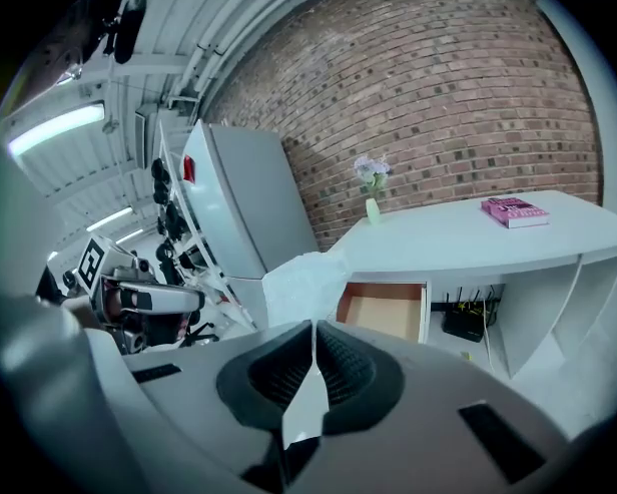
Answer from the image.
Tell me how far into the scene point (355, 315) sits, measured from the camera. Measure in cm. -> 58.5 cm
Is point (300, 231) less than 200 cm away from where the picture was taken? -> Yes
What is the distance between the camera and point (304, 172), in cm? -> 108.5 cm
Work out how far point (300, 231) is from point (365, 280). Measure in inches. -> 27.0 in
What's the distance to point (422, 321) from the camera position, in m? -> 0.351 m
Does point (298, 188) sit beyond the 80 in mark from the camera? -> No
